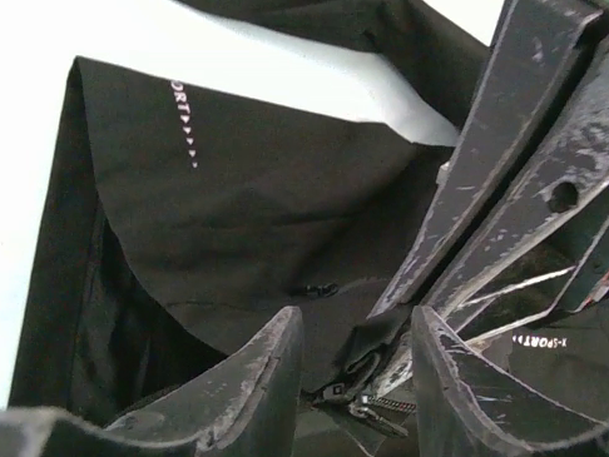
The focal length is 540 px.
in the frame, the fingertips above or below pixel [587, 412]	above
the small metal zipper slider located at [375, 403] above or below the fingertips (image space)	below
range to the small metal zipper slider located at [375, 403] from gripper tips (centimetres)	4
